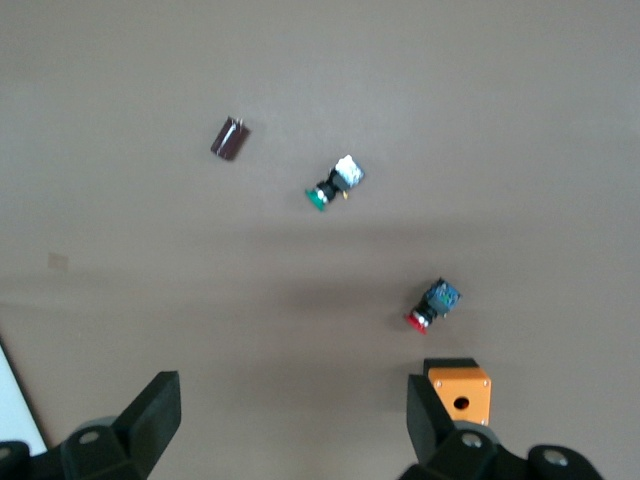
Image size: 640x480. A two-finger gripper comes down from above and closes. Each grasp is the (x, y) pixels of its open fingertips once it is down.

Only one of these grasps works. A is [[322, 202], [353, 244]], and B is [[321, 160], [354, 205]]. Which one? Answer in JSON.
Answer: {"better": "B", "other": "finger_hits_object"}

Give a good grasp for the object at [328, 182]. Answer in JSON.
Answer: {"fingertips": [[321, 168], [349, 202]]}

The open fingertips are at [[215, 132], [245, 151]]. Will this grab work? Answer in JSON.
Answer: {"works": true}

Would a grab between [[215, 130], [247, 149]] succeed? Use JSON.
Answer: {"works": true}

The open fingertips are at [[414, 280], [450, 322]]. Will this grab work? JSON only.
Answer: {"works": true}

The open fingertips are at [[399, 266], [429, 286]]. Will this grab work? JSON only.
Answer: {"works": false, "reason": "finger_hits_object"}

